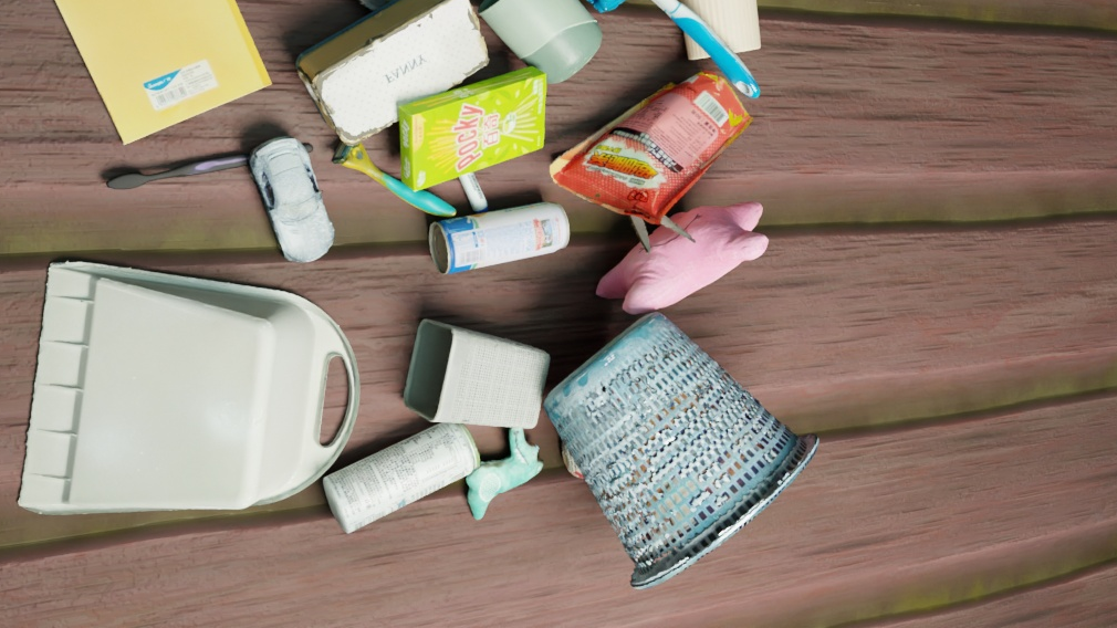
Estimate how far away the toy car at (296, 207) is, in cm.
94.4
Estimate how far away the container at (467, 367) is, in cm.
100.1
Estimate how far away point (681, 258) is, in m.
1.016
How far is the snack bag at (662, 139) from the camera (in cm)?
104.0
